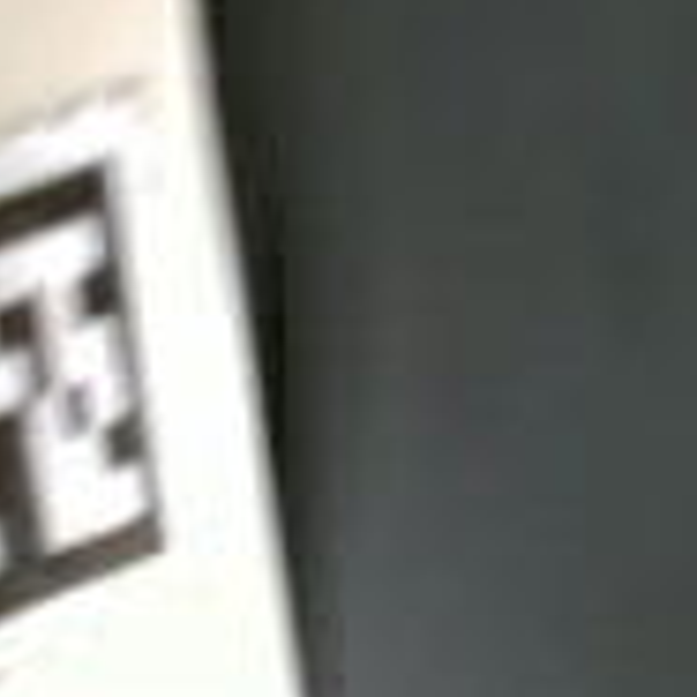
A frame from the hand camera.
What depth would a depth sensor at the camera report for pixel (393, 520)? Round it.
0.14 meters
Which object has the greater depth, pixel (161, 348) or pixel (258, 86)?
pixel (258, 86)
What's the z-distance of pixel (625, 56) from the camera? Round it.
0.14 meters
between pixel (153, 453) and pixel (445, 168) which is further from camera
pixel (445, 168)
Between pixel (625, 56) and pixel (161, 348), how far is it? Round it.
0.06 meters
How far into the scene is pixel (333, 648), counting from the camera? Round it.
0.14 meters
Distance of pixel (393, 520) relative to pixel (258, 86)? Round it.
0.03 meters
